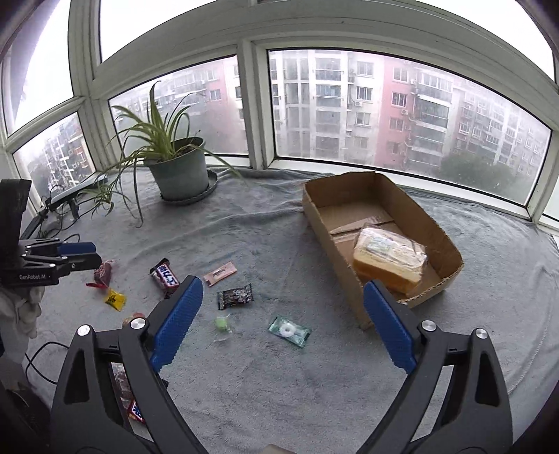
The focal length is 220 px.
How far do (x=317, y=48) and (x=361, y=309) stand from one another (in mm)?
471

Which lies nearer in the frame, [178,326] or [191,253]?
[178,326]

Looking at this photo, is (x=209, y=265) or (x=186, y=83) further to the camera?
(x=186, y=83)

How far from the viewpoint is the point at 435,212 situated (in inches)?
14.80

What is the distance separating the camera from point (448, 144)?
36.8 cm

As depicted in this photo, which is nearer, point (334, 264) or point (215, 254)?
point (334, 264)

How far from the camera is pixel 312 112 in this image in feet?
1.453

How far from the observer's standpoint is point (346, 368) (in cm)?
18.8

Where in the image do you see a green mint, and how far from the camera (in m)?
(289, 330), 0.229 m

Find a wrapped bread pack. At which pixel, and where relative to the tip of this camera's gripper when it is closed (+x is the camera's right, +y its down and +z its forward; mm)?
(388,258), offset (136, 12, 119)

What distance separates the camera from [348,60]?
337 mm

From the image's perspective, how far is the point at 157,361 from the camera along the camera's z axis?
55 millimetres

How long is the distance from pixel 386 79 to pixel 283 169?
323 millimetres

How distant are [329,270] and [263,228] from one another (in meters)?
0.137

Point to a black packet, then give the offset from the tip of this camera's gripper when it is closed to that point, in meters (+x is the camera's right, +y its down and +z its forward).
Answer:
(235, 296), offset (-0.060, 0.061, 0.132)

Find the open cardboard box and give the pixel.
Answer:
(430, 217)

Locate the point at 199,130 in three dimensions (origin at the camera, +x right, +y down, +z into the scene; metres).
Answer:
(-0.228, -0.253, 0.539)

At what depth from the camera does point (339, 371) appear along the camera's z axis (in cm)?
18.6

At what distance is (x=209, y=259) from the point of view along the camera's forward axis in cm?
32.3

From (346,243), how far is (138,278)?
13.70 inches

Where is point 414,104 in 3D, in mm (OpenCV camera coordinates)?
(289, -250, 348)
